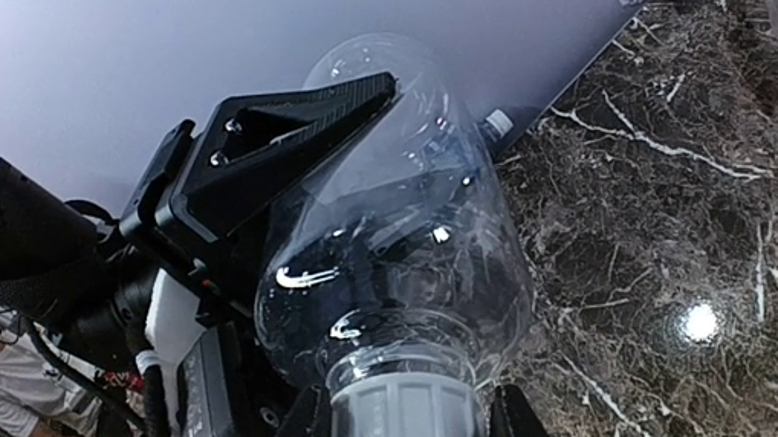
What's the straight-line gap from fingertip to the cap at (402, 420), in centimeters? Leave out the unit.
1.7
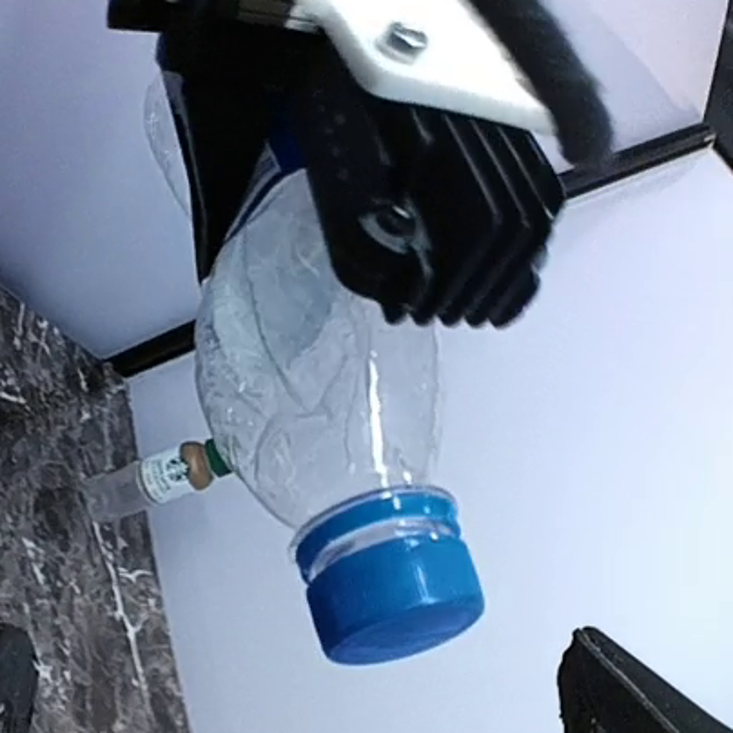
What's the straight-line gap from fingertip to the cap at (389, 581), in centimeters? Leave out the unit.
2.2
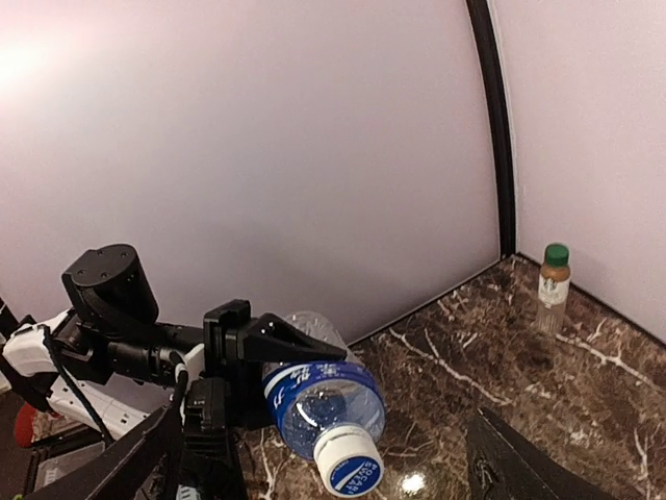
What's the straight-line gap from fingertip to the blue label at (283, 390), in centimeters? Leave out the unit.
11.6
